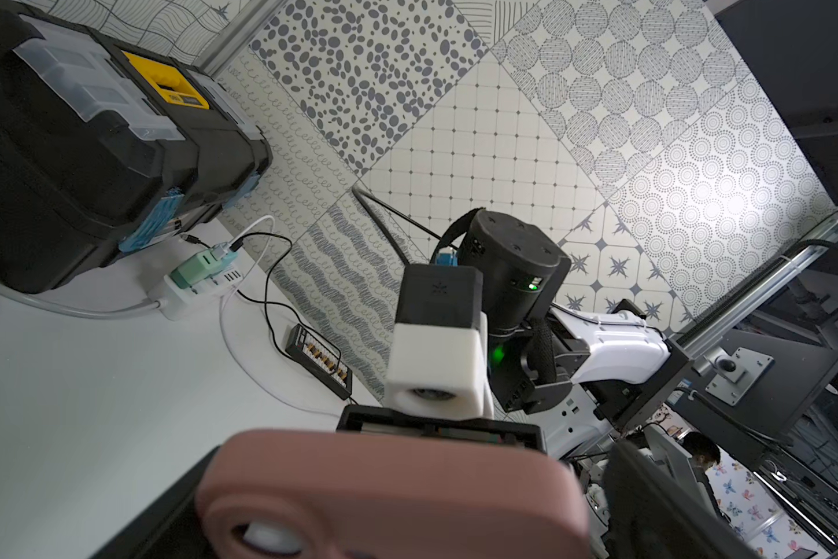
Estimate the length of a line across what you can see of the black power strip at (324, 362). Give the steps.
Actual size ≈ 14.1 cm
Opposite edges: (289, 332), (351, 384)
Size in pixels = √((351 - 289)² + (384 - 332)²) = 81 px
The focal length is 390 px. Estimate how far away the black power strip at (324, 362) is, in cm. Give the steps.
Distance = focal length × actual size / size in pixels = 390 × 14.1 / 81 = 67.9 cm
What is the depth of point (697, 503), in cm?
7.5
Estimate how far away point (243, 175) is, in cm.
59.3
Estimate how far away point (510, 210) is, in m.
0.760
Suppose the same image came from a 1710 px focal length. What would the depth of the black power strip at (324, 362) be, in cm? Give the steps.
Distance = focal length × actual size / size in pixels = 1710 × 14.1 / 81 = 297.7 cm
